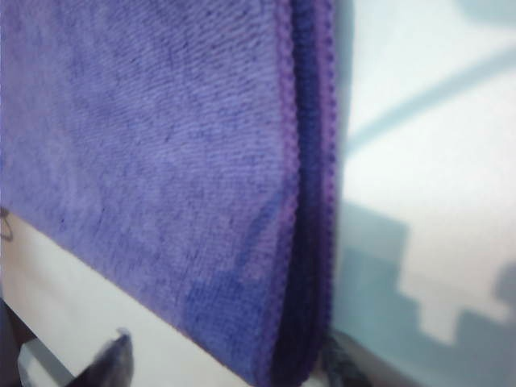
State the distance between the gripper fingertips and the cloth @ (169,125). In centimeters, please. Roughly is fine.
Answer: 7 cm
